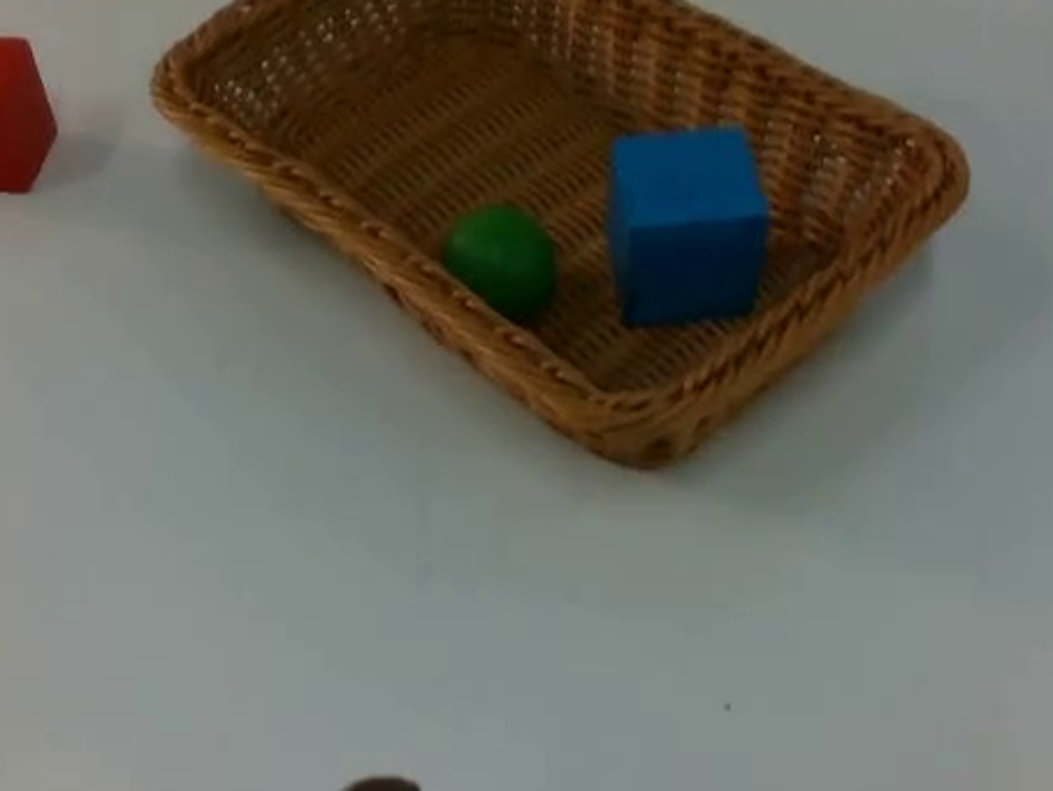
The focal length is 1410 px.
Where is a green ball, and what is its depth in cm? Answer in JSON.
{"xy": [497, 251], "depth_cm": 51.9}
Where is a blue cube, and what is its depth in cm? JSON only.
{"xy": [687, 209], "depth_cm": 50.1}
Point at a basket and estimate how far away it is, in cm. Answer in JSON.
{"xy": [451, 66], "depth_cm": 64.9}
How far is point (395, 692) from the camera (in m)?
0.460
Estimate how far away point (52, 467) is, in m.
0.527
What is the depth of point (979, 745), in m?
0.439
